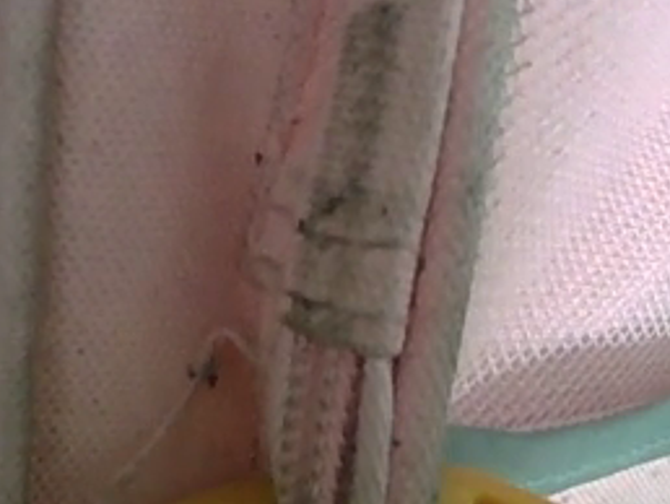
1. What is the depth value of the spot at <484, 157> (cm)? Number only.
7.6
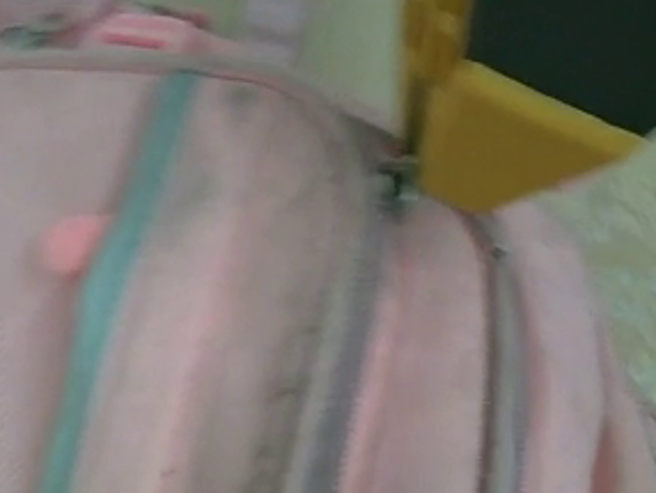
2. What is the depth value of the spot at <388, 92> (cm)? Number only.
37.0
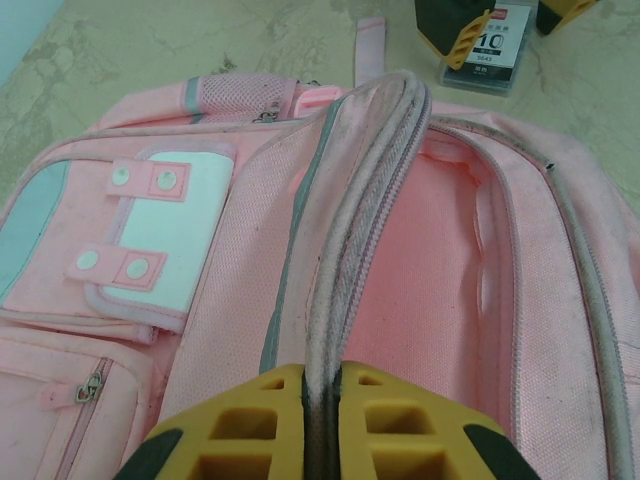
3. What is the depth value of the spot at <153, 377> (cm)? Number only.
19.2
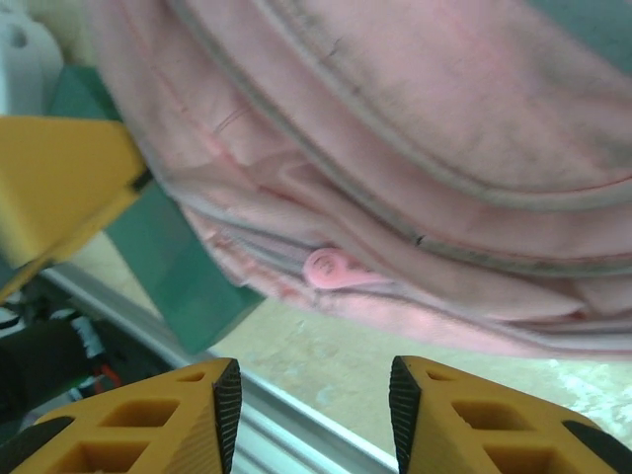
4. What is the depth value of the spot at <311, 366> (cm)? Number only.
23.2
